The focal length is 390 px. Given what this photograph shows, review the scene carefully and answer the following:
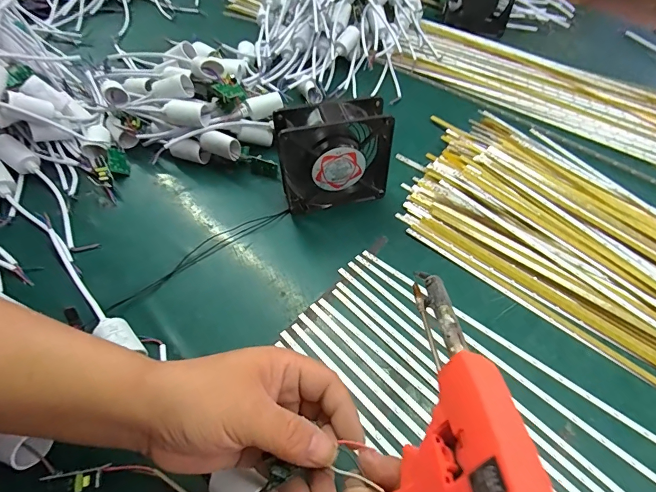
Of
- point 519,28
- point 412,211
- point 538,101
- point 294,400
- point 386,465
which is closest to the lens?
point 386,465

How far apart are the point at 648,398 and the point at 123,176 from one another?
24.49 inches

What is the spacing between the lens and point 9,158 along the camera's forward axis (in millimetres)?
509

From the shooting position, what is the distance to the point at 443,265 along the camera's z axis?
422 mm

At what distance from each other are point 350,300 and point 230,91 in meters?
0.304

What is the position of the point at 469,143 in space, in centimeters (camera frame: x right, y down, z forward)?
(19.2, -13.8, 51.0)

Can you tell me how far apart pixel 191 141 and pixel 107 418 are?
0.362 meters

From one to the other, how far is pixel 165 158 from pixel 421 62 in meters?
0.444

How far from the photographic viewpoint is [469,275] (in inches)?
16.23

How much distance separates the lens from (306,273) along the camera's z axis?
0.420 meters

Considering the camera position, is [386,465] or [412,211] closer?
[386,465]

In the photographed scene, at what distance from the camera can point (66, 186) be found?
514mm

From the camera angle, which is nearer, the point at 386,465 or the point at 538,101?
the point at 386,465

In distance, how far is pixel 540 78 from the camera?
0.622 meters

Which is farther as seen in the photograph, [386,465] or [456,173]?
[456,173]

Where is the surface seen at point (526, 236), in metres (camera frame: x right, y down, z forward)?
(0.219, -0.010, 0.411)

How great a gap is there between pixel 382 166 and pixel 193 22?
588 mm

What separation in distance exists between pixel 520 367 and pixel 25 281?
1.637 feet

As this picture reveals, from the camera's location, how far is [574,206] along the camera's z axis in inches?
16.41

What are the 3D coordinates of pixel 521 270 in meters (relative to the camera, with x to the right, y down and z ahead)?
(0.209, 0.027, 0.404)

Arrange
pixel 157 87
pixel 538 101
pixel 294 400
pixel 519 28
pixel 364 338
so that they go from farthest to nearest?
pixel 519 28 > pixel 538 101 > pixel 157 87 > pixel 364 338 > pixel 294 400

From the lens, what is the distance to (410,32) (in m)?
0.700

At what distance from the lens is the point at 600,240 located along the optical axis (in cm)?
39.2
